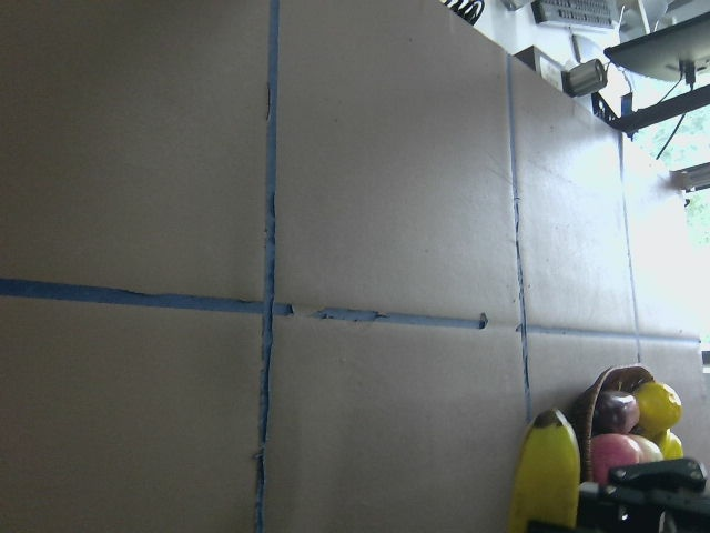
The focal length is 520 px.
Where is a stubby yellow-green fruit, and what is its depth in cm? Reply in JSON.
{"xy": [659, 402], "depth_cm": 76.9}
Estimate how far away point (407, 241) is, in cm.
54.1
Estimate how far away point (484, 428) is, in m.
0.586
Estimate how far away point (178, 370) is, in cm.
35.7
